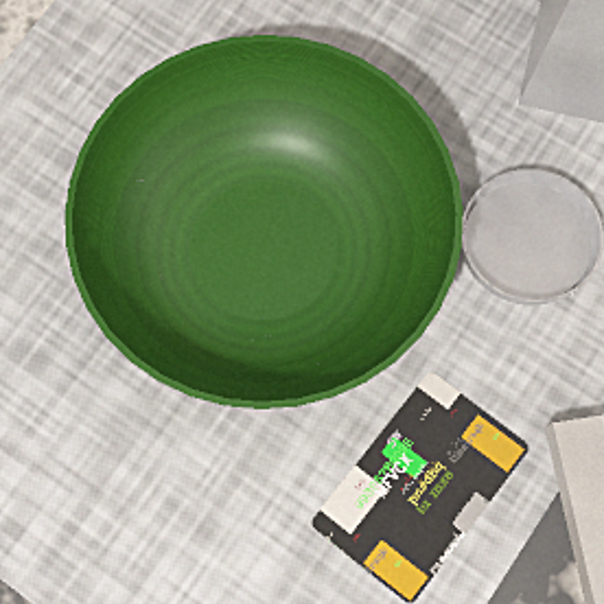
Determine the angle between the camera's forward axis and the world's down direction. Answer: 17°
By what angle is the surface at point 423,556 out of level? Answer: 0°
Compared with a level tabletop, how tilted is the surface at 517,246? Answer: 0°
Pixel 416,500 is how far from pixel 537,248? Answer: 126 mm
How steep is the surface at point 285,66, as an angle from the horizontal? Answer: 65°
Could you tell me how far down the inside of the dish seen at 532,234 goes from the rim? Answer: 9 mm
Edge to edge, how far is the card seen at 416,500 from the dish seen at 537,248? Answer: 44 mm
